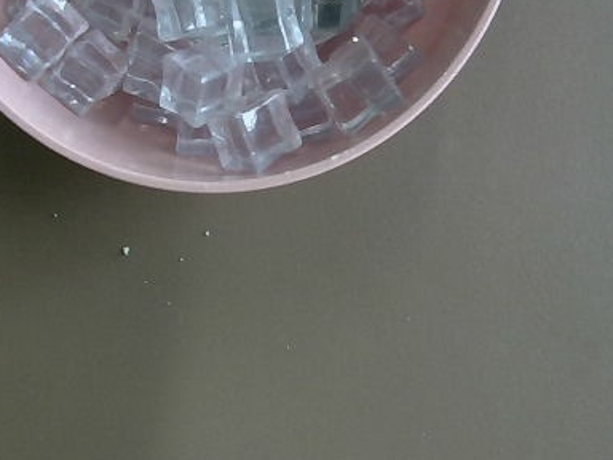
Q: Which is farther away in this picture, the point at (602,3) or the point at (150,67)?
A: The point at (602,3).
Q: Could you estimate how far the point at (428,305) is from the camera? No need to be exact.
A: Roughly 13 in.
Q: Figure out the depth difference between the point at (217,307) and the closer point at (165,91)
No need to be exact.
A: Roughly 3 in.
Q: How far from the camera would you say the point at (446,171) is? No need to be exact.
A: Roughly 13 in.
Q: Give me the range from the camera to the point at (599,168). No need to be exact.
A: Roughly 13 in.
Q: Between the point at (217,307) and the point at (150,67), what's the distance? No need to be exact.
A: Roughly 5 in.
